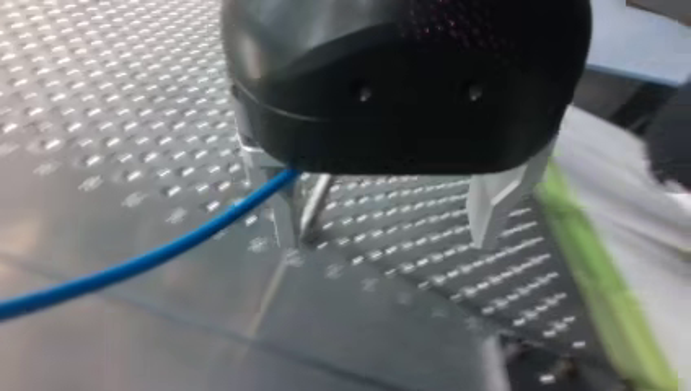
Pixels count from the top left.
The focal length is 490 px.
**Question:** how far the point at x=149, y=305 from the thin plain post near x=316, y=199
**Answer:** Roughly 0.095 m.

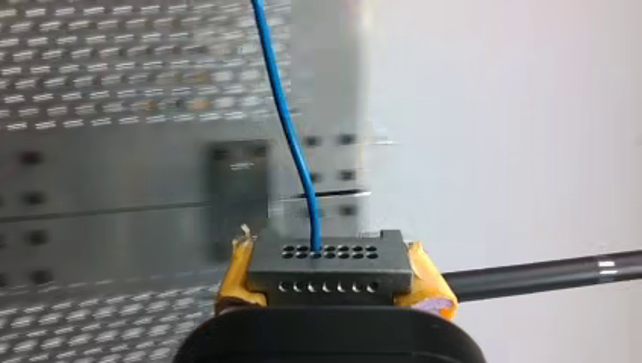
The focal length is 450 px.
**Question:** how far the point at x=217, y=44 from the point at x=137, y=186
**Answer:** Roughly 0.127 m.

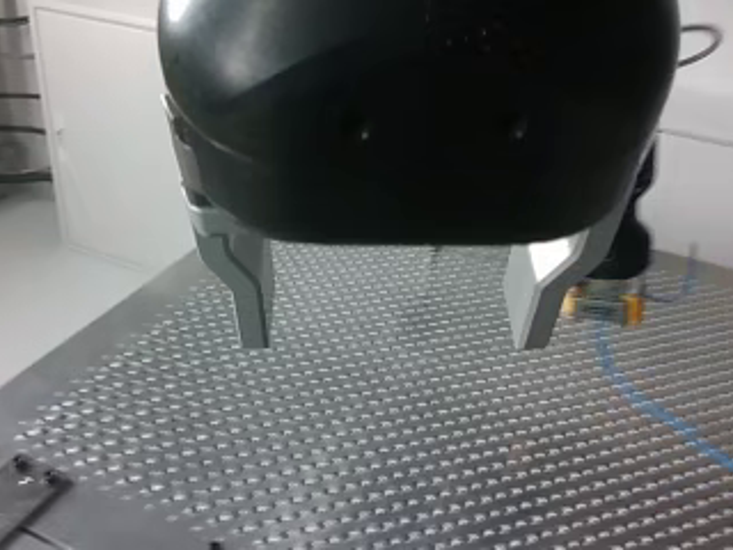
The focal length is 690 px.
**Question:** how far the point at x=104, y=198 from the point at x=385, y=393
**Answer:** Roughly 1.530 m.

